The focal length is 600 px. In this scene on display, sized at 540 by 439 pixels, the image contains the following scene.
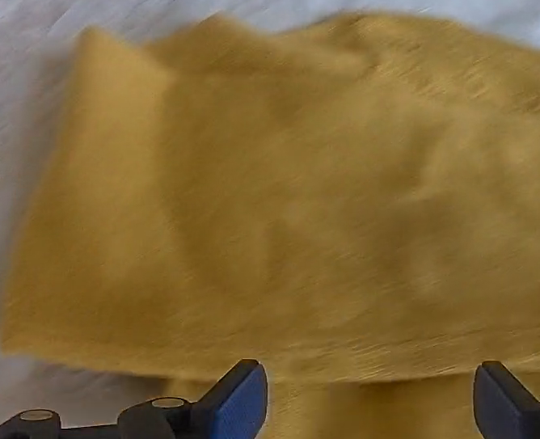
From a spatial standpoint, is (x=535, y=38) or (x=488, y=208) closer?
(x=488, y=208)

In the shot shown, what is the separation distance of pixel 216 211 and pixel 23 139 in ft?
0.323

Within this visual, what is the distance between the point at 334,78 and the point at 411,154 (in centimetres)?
4.5

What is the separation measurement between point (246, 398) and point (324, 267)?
0.084m

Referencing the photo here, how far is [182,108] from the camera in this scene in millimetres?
240

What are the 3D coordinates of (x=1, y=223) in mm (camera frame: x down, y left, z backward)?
(1, 107, -221)

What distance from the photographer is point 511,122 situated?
229mm

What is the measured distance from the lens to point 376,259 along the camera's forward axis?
202 millimetres

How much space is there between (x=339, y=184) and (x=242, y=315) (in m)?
0.061

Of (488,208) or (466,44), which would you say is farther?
(466,44)

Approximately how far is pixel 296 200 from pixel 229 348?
0.198ft

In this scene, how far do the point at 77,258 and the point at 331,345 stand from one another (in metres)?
0.094

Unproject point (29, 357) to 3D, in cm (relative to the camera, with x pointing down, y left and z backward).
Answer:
(4.6, 8.4, -19.1)

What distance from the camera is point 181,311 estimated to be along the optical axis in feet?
0.637

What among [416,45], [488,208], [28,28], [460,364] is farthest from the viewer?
[28,28]

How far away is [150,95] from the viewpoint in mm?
246

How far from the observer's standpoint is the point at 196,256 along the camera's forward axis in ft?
0.674

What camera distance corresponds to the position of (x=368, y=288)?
19.6 centimetres

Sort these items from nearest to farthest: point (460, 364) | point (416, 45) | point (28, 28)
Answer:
point (460, 364)
point (416, 45)
point (28, 28)

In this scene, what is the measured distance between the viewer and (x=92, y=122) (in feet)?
0.773

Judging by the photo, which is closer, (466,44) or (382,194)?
(382,194)

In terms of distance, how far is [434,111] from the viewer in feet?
0.764

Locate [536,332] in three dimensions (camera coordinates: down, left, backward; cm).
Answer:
(3.7, -8.5, -17.8)
